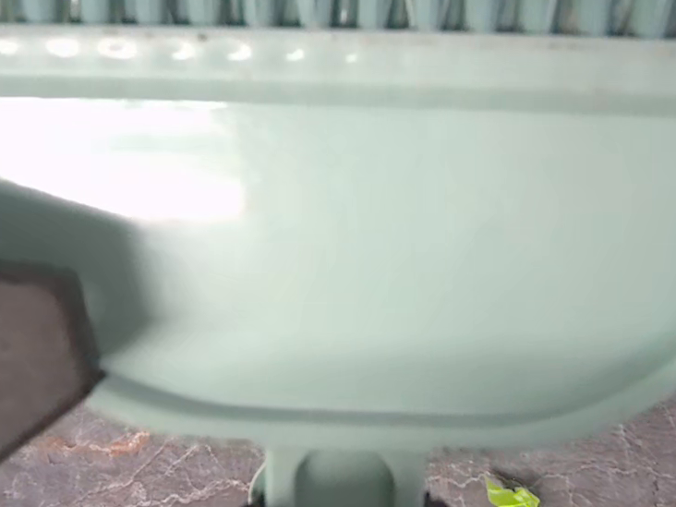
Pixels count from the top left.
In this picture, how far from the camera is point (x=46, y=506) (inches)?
13.8 in from the camera.
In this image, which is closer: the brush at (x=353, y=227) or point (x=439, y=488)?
The brush at (x=353, y=227), by the look of it.
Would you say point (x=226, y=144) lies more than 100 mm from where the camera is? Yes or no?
No
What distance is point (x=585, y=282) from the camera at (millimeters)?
Approximately 78 mm.
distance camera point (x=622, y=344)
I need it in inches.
Roughly 3.2 in.
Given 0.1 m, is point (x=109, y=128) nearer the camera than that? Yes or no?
Yes
